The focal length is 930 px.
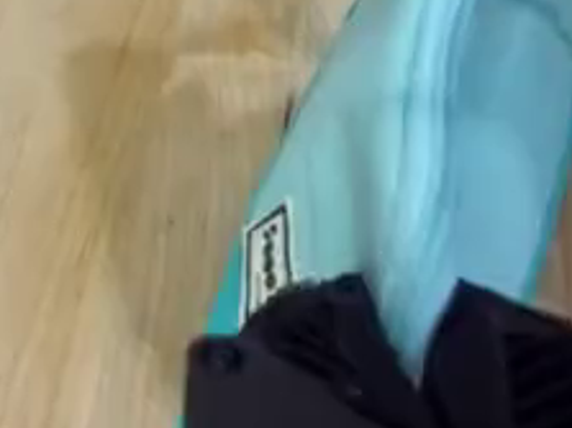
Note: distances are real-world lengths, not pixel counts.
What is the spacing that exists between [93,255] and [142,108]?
6.5 centimetres

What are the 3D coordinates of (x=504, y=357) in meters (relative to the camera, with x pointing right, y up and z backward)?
(0.037, -0.025, -0.167)

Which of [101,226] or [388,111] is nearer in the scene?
[388,111]

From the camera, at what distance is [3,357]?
10.78 inches

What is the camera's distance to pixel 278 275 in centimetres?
20.6

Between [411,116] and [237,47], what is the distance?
17.0cm

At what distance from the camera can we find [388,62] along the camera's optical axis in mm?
204

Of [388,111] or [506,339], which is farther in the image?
[388,111]

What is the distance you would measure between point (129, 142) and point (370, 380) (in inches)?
7.40

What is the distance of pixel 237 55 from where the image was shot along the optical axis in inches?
13.95

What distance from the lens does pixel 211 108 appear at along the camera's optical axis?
33.7 cm

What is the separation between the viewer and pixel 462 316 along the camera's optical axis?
17.9 cm

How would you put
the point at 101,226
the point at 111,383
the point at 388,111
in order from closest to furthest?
the point at 388,111 < the point at 111,383 < the point at 101,226

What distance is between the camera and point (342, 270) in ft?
0.63

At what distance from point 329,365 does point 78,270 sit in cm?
15.0

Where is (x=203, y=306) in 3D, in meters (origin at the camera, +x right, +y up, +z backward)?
(-0.026, -0.029, -0.289)

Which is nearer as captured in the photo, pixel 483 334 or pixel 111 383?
pixel 483 334

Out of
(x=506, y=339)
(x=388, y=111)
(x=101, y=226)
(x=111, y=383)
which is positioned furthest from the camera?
(x=101, y=226)

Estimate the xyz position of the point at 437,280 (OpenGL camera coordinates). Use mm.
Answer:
(29, -13, -184)

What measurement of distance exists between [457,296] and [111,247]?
14.7 cm

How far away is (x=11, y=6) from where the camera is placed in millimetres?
366

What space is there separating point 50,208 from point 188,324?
2.58 inches

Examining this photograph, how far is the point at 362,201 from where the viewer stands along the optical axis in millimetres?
195
